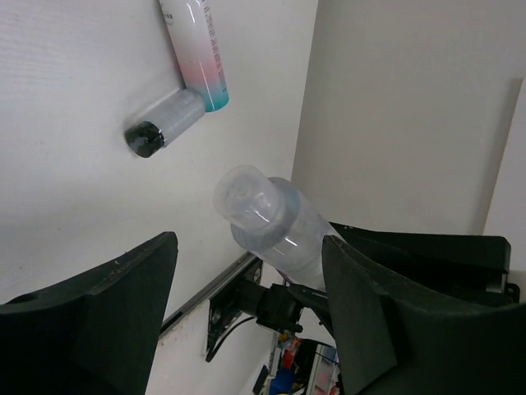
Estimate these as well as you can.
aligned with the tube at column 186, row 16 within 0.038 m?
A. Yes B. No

B.

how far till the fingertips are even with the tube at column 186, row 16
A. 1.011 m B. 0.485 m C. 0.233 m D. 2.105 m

C.

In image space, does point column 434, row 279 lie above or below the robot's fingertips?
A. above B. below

B.

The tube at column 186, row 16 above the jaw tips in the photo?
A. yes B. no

A.

